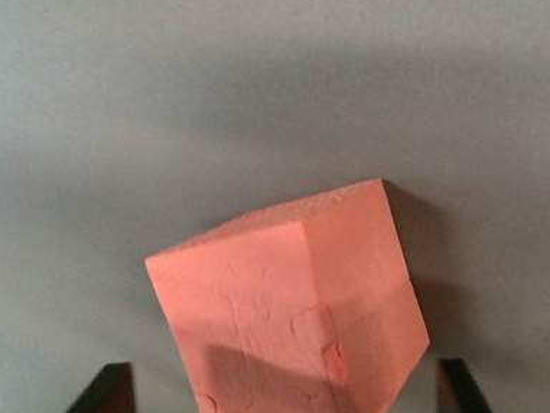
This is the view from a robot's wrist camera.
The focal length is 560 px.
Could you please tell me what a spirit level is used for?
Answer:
It is used to check whether a surface is perfectly horizontal or vertical.
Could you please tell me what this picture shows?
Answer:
It shows a close view of a coral-orange block with dents in its side, resting on a plain grey surface.
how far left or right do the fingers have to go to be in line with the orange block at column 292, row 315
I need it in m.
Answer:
right: 0.003 metres
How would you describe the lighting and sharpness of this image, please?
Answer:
The lighting is soft and rather dim with visible shadows, and the image is slightly soft and grainy.
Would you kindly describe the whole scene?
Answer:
A coral-orange block with flat faces and a slightly rough top edge sits on a plain grey surface, with marks pressed into its side. Two dark tips, likely the gripper's fingers, show at the bottom edge on either side of it. Soft shadows fall across the surface and the lower part of the block.
